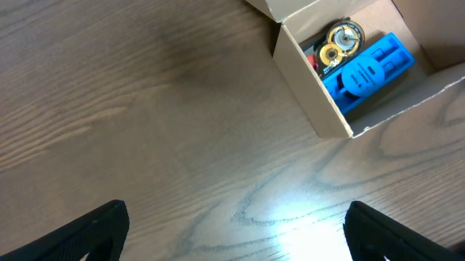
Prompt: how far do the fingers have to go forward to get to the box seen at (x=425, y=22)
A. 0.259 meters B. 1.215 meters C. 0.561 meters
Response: A

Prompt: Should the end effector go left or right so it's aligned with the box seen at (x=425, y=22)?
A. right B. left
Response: A

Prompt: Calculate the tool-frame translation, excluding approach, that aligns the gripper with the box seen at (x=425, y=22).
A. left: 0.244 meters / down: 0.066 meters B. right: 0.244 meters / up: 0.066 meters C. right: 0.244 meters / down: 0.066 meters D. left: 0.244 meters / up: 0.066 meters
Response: B

